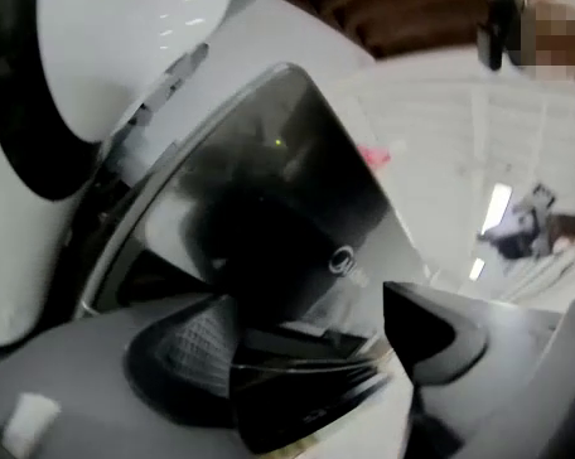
Question: Along the viewing direction, how far away is the spot at pixel (203, 90)? Give it in centimetres.
Answer: 103.2 centimeters.

Question: What's the range from the camera to the spot at pixel (208, 75)? Give it in centimetres.
Answer: 98.4 centimeters.

Question: How far is the spot at pixel (208, 75) from the spot at pixel (193, 76)? Give it in centimetres.
Answer: 10.3 centimeters.

Question: please estimate depth for the spot at pixel (169, 54)
Give it in centimetres.
Answer: 19.9 centimeters.

Question: Tell me how far into the scene the spot at pixel (391, 112) sits, measured from the camera. Give it in centimetres.
Answer: 189.7 centimeters.

Question: Which object lies further away from the lens, the spot at pixel (193, 76) or the spot at pixel (365, 82)?
Answer: The spot at pixel (365, 82).

Question: Camera-to-spot at pixel (463, 174) range? Give it in centimetres.
Answer: 175.3 centimeters.

Question: Taking depth into account, what's the distance between the spot at pixel (169, 54) and the spot at pixel (463, 174)? Give it in centimetres.
Answer: 290.1 centimeters.

